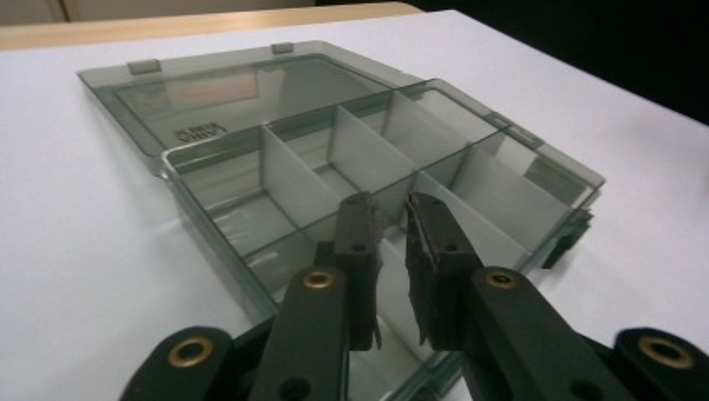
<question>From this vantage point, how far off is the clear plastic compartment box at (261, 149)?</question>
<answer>approximately 18.5 cm</answer>
